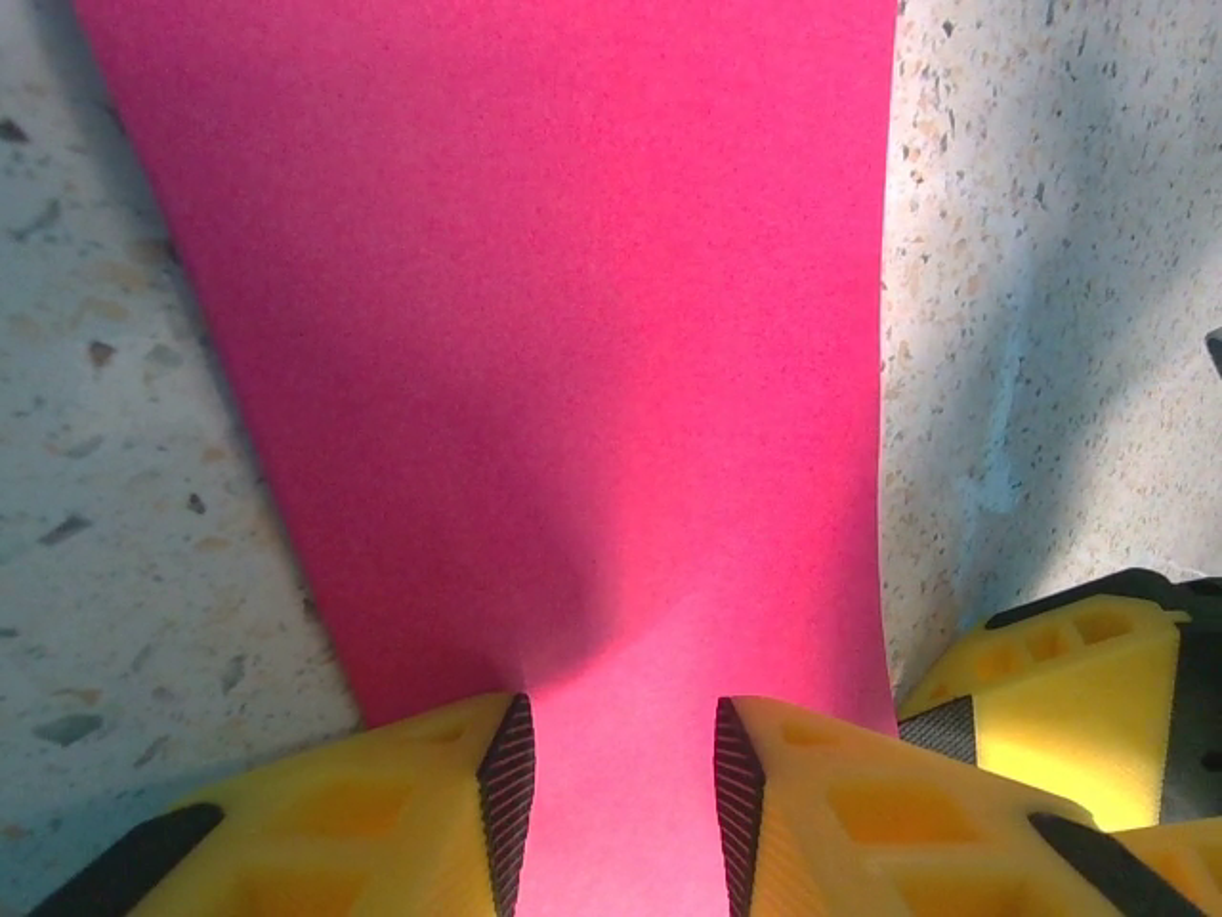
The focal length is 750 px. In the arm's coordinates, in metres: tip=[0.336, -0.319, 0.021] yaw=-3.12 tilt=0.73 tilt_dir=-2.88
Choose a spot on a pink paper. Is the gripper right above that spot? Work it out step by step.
Pink paper: pixel (531, 258)
Where the gripper would land: (579, 698)
Offset right in the image ≈ -0.007 m
Offset up in the image ≈ 0.057 m
Image right, in the arm's axes = (cos(yaw), sin(yaw)) = (cos(-3.12), sin(-3.12)) = (-1.000, -0.022)
Image up, in the arm's axes = (-sin(yaw), cos(yaw)) = (0.022, -1.000)
Move = offset right × image right + offset up × image up = -0.007 × (-1.000, -0.022) + 0.057 × (0.022, -1.000) = (0.008, -0.057) m
New position = tip + move = (0.336, -0.319) + (0.008, -0.057) = (0.344, -0.376) m
Length of the move = √(0.008² + (-0.057)²) = 0.058 m
Lined up (within 0.02 m)? 0.058 ≥ 0.02, so no
